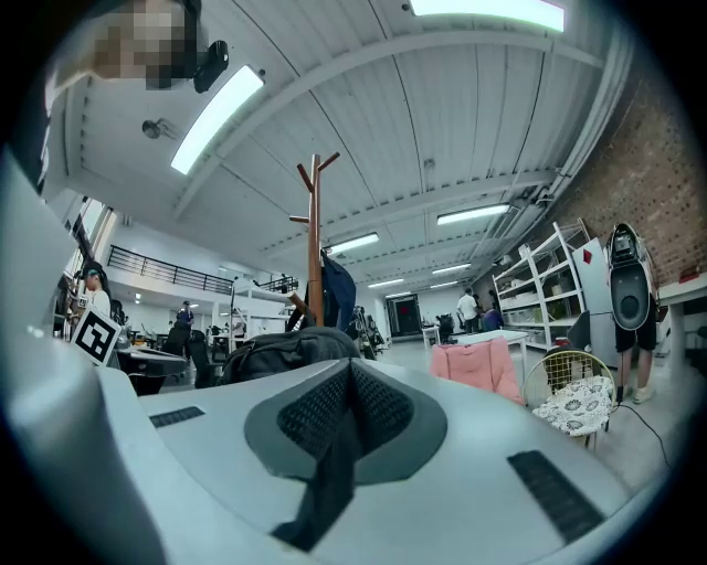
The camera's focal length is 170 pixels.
the surface at (470, 212) camera distance ... 215 cm.
distance from camera to the surface at (435, 256) ... 447 cm.
viewer distance to the surface at (497, 289) ... 397 cm.
the surface at (473, 211) z-depth ... 213 cm.
d(the surface at (470, 212), the surface at (435, 256)) ... 241 cm.
